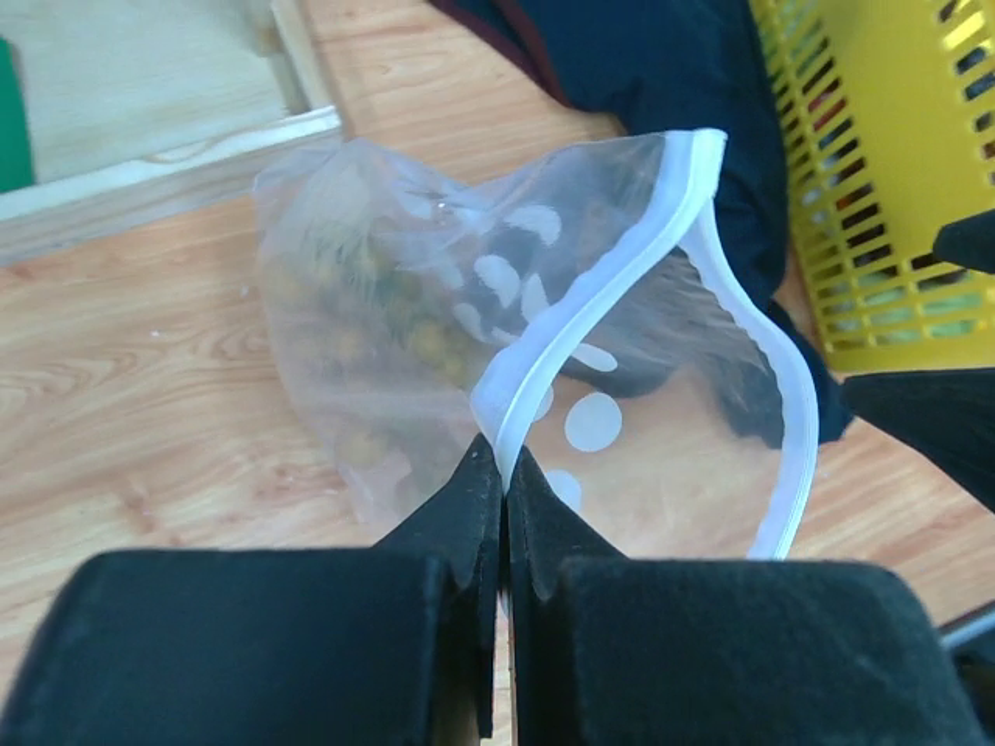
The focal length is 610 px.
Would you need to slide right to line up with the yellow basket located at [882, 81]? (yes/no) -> yes
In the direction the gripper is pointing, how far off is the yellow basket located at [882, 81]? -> 30.8 centimetres
